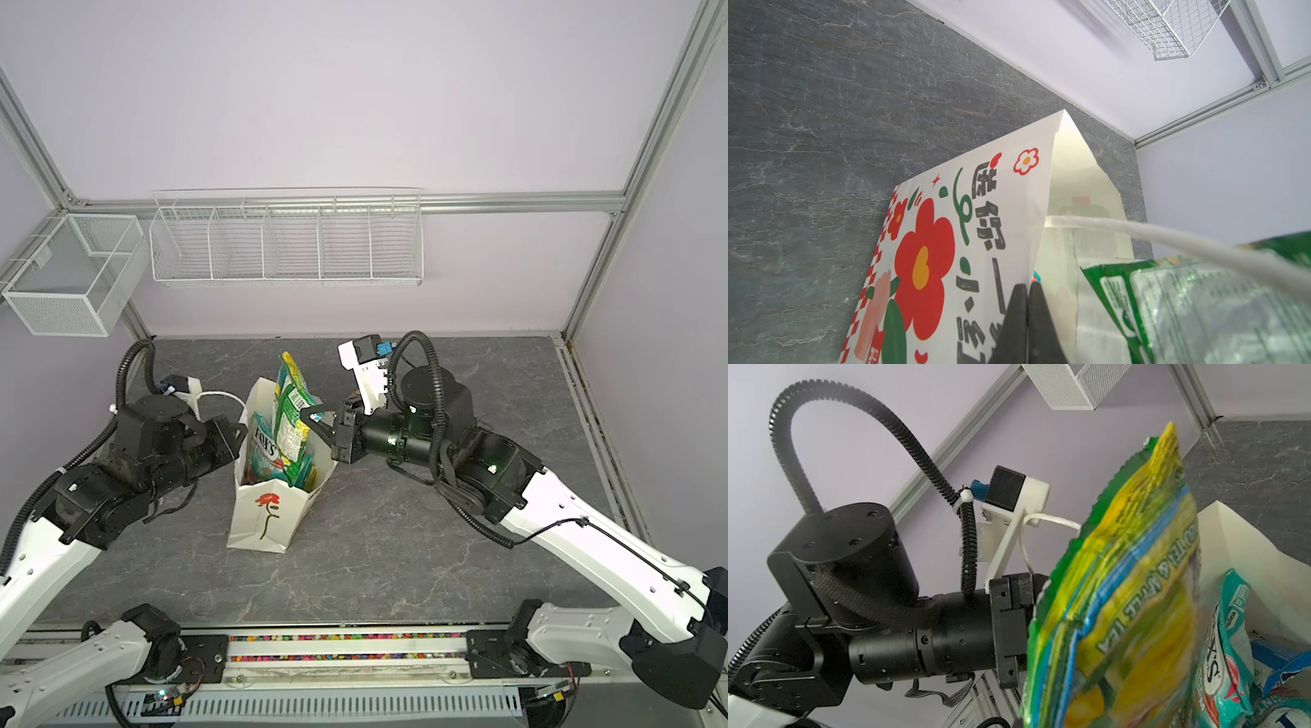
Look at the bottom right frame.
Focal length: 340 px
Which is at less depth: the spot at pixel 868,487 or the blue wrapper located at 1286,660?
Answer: The blue wrapper located at 1286,660.
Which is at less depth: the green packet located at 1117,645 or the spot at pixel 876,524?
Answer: The green packet located at 1117,645.
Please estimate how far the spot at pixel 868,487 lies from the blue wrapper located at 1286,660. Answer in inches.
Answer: 24.3 inches.
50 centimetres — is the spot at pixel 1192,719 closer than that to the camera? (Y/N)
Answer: Y.
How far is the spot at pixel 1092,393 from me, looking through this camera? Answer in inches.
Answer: 20.2 inches.
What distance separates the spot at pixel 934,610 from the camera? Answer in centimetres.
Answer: 23.8 centimetres.
